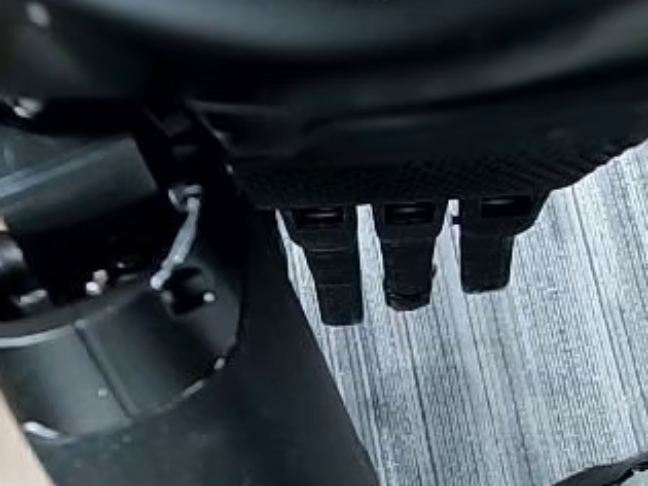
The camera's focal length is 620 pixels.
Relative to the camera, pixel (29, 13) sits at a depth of 2.0 inches.
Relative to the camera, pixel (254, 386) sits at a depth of 2.6 inches.
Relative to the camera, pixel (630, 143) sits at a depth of 2.6 inches.
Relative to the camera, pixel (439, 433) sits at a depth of 21.9 inches.
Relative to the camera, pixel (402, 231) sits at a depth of 4.5 inches.
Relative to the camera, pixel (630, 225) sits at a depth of 22.6 inches.
